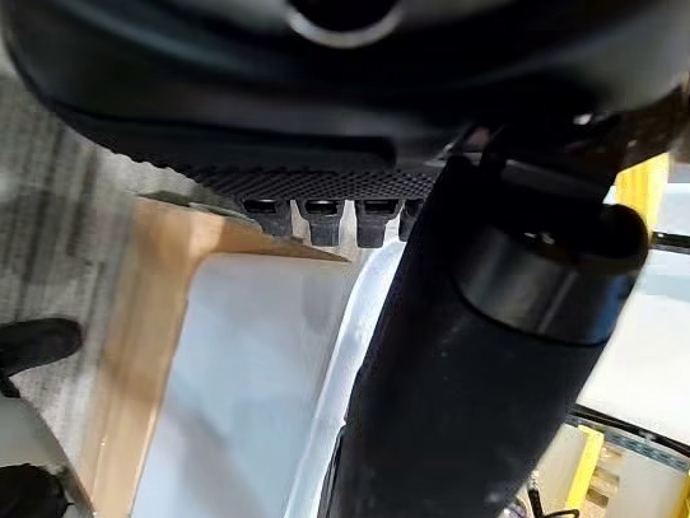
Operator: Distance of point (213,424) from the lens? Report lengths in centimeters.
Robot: 41.4 cm.
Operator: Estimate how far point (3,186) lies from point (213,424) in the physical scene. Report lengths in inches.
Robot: 15.4 in.
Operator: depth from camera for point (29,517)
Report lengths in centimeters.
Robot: 26.2 cm.
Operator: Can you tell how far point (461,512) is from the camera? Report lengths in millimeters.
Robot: 74 mm.
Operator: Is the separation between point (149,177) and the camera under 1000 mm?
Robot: Yes.
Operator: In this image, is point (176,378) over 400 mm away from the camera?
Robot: Yes.
